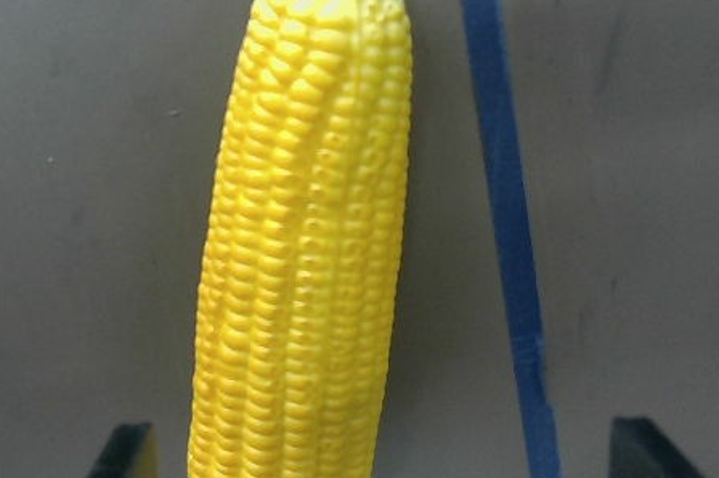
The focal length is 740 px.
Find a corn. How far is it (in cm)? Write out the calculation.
Location: (305, 225)
Opposite edges: (213, 190), (401, 211)
Size in pixels = √((401 − 213)² + (211 − 190)²) = 189 px
Actual size ≈ 4.5 cm
Distance = focal length × actual size / size in pixels = 740 × 4.5 / 189 = 17.6 cm
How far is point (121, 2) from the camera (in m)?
0.20
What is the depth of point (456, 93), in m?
0.20
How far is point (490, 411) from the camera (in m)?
0.23
